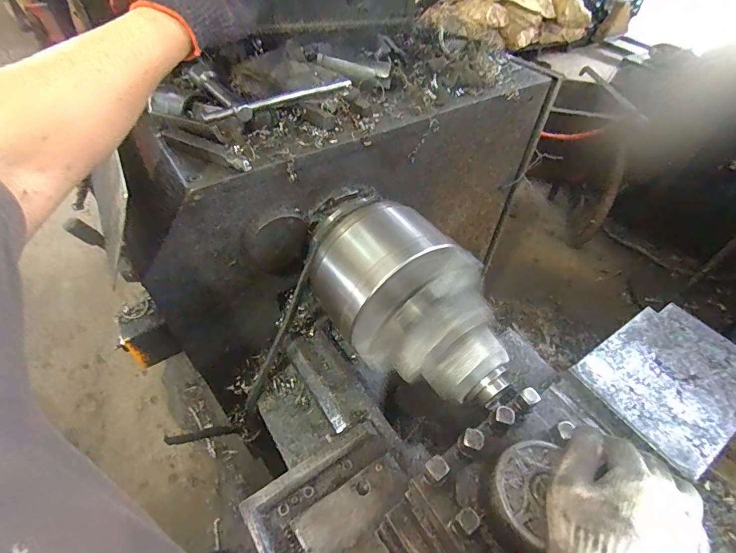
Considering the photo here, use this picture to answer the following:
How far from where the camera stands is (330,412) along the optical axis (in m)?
0.589

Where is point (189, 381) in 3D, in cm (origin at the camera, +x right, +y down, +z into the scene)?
(-68.7, 40.3, 146.7)

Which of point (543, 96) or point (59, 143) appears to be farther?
point (543, 96)

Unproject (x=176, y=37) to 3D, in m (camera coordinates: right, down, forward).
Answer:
(-0.183, -0.228, 0.364)

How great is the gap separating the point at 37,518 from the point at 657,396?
2.238 feet

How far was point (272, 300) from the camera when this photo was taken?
2.143 feet

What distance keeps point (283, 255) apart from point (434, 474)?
1.262ft

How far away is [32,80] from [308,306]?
1.645ft

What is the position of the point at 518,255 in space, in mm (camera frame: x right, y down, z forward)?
(810, -114, 2051)

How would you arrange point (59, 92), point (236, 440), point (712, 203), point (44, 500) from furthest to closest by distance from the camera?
point (712, 203)
point (236, 440)
point (59, 92)
point (44, 500)

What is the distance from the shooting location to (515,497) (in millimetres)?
307

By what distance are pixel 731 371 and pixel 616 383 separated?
192mm

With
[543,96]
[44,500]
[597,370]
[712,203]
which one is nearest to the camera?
[44,500]

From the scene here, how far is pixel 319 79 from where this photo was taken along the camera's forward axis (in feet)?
1.843

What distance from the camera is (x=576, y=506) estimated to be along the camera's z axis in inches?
10.49

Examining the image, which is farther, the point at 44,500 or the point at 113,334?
the point at 113,334

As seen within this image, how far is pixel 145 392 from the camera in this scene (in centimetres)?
142.8

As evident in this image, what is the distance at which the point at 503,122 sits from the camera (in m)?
0.711

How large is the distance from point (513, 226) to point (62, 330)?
2330 mm

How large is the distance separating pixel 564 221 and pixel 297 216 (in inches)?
75.56

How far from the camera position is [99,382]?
1.443 metres

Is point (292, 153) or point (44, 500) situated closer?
point (44, 500)

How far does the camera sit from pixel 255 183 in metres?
0.489
